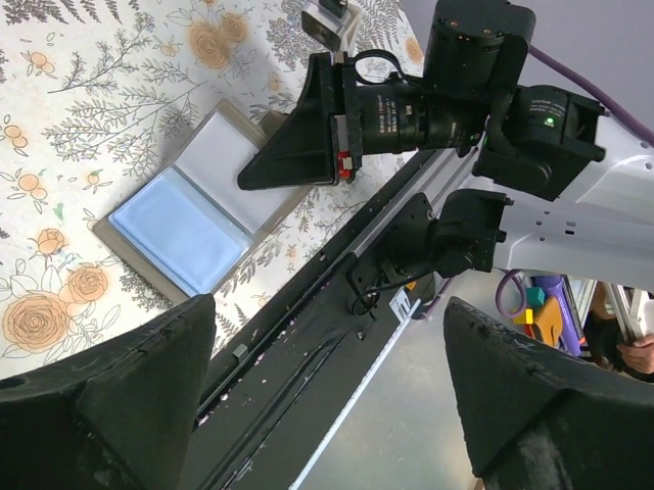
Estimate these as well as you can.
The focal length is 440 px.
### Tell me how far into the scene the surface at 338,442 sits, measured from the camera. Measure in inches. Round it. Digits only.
19

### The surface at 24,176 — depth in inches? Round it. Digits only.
12

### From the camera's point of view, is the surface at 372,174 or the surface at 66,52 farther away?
surface at 372,174

